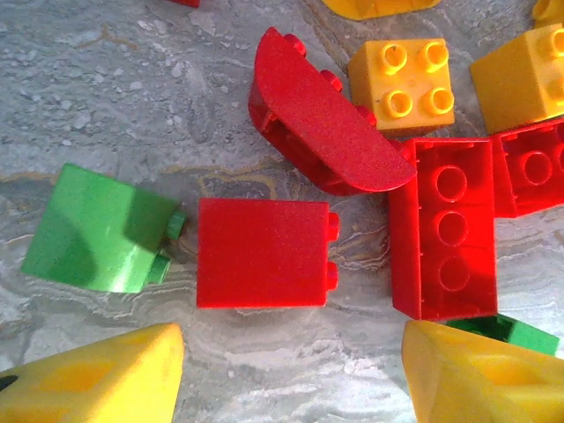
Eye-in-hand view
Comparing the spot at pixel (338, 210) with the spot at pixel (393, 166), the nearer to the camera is the spot at pixel (393, 166).
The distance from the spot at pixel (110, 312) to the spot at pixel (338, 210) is 9.3 cm.
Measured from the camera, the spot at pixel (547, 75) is 12.1 cm away.
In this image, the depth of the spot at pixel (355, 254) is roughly 13.9 cm.
